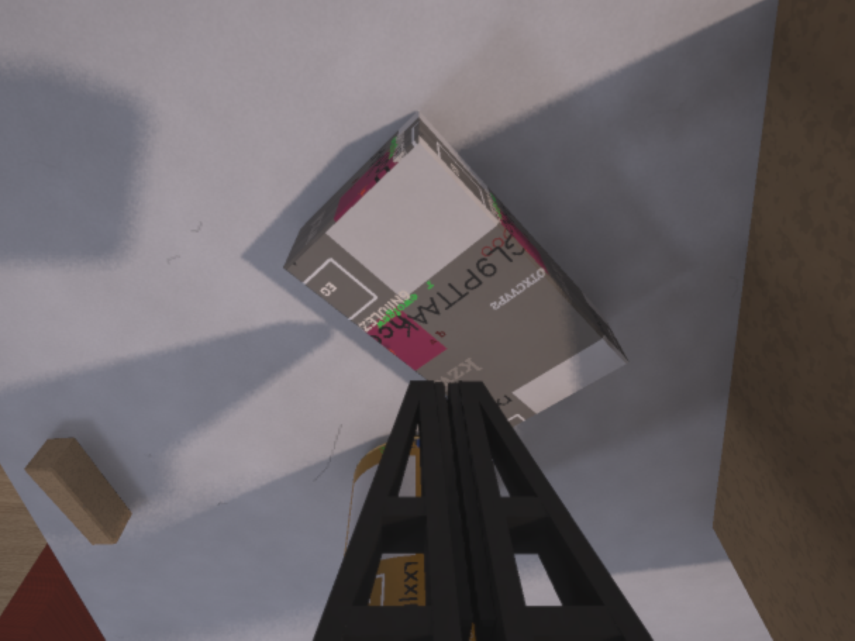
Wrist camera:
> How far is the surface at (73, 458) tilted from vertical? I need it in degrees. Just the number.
0
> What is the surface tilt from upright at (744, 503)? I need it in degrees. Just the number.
0
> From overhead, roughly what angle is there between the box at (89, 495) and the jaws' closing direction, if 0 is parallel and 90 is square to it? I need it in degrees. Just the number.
84
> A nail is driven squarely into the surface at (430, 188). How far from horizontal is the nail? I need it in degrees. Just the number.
90
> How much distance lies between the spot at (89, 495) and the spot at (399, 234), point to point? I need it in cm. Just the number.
17
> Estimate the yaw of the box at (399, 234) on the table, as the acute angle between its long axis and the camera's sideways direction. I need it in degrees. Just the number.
48
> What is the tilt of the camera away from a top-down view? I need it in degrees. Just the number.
37
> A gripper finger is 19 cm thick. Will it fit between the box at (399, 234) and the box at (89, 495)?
No
